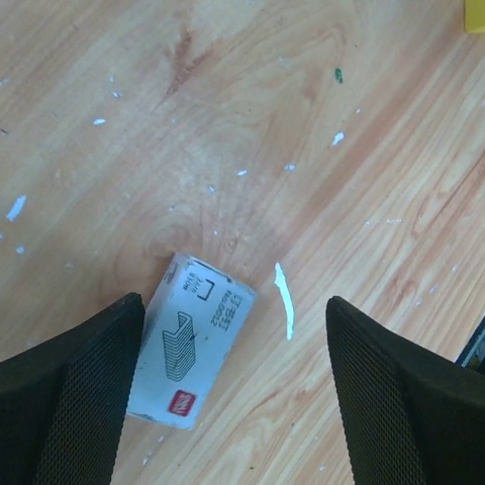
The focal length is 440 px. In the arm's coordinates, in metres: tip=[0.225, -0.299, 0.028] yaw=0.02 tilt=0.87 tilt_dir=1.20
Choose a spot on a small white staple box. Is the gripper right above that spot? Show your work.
Small white staple box: at (201, 302)
Spot straight below the gripper: (227, 298)
Gap right in the image ≈ -0.010 m
Gap up in the image ≈ -0.001 m
Image right, in the arm's axes = (cos(yaw), sin(yaw)) = (cos(0.02), sin(0.02)) = (1.000, 0.020)
Image up, in the arm's axes = (-sin(yaw), cos(yaw)) = (-0.020, 1.000)
Move = gap right × image right + gap up × image up = -0.010 × (1.000, 0.020) + (-0.001) × (-0.020, 1.000) = (-0.010, -0.001) m
New position = tip + move = (0.225, -0.299) + (-0.010, -0.001) = (0.215, -0.300) m
Length of the move = √((-0.010)² + (-0.001)²) = 0.010 m
Lined up (within 0.02 m)? 0.010 < 0.02, so yes
